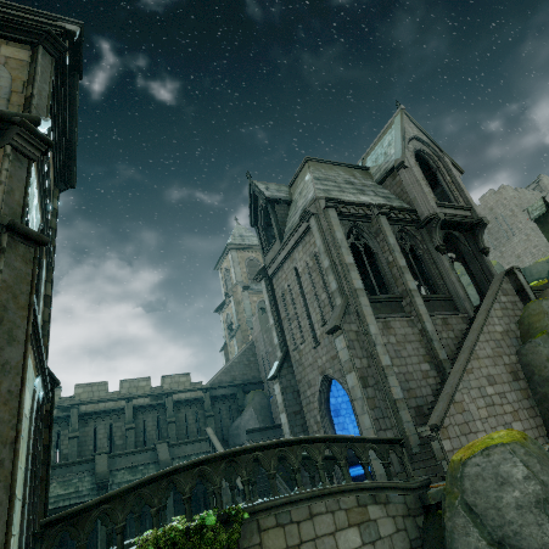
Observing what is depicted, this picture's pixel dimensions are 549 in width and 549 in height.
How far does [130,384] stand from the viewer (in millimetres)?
29434

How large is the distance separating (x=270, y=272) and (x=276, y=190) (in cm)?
581

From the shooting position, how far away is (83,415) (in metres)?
27.4

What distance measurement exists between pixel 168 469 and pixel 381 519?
5.39 metres

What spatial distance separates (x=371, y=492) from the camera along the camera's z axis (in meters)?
9.95

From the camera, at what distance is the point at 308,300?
20474 millimetres

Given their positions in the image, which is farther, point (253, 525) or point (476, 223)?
point (476, 223)

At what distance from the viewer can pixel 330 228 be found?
60.5 ft

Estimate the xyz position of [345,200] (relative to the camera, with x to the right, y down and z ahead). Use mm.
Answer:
(3706, -3904, 20113)

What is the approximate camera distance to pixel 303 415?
20.7 metres

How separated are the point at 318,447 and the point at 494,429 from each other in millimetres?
7100

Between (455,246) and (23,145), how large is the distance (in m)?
23.1

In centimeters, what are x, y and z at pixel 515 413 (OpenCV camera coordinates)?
(871, 497, 1411)

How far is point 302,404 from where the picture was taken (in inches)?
824

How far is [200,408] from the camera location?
101ft

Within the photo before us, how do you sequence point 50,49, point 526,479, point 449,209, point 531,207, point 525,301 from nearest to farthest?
point 526,479
point 50,49
point 525,301
point 449,209
point 531,207

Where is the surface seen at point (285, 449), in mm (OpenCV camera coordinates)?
(289, 4351, 9873)

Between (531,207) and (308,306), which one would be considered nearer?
(308,306)

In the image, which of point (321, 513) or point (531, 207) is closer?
point (321, 513)

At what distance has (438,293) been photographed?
66.1 feet

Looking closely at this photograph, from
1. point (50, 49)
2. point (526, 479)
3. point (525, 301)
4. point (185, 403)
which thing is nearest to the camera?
point (526, 479)

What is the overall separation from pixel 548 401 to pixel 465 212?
12148 millimetres

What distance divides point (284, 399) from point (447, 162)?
1813 cm
